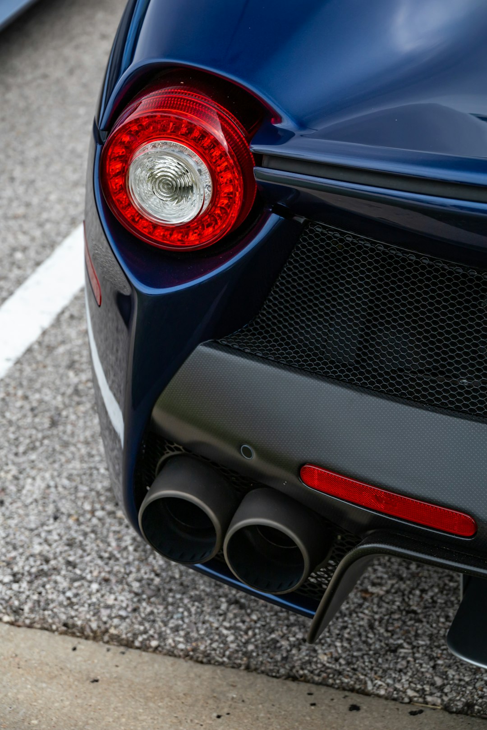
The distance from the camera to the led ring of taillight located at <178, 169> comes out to 1069 millimeters.
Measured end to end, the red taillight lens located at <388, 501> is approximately 181 millimeters.
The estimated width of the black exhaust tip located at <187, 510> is 96 millimeters.
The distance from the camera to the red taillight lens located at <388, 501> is 1097 millimeters.
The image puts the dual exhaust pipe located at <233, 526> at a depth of 1149 millimeters.
